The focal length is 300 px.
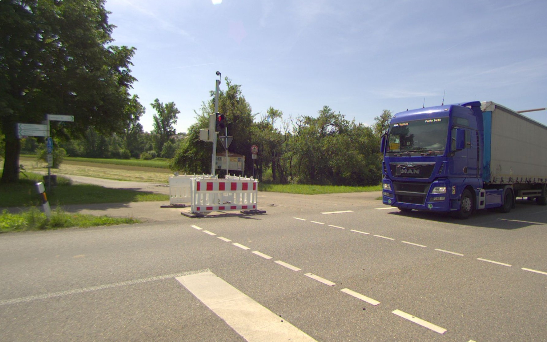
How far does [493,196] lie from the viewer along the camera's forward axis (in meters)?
11.3

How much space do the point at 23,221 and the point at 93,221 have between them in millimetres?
1363

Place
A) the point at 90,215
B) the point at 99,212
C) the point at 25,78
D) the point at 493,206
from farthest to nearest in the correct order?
the point at 25,78 → the point at 493,206 → the point at 99,212 → the point at 90,215

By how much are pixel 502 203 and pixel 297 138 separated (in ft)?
53.0

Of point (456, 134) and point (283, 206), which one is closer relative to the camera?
point (456, 134)

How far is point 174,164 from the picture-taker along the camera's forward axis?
2399cm

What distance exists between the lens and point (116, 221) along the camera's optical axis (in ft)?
25.3

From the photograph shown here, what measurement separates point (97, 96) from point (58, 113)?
6.68 feet

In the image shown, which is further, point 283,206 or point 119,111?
point 119,111

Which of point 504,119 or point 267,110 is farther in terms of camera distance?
point 267,110

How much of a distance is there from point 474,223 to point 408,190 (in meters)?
2.28

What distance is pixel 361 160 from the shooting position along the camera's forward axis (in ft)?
86.6

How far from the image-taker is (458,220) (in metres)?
9.37

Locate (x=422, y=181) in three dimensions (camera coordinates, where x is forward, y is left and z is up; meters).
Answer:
(10.34, -5.16, -0.35)

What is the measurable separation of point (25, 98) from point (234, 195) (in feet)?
37.0

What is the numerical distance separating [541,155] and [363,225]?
13689 millimetres

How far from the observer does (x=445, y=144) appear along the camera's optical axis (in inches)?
462

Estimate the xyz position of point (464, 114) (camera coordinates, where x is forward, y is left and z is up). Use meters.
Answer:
(10.06, -6.46, 1.83)

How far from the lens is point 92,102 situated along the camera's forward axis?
1554 centimetres

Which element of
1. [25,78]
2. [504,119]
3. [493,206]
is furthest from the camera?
[25,78]

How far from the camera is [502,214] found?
11039mm

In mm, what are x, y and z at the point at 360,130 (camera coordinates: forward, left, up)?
(29969, -8684, 3878)

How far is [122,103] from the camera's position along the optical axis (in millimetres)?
15828
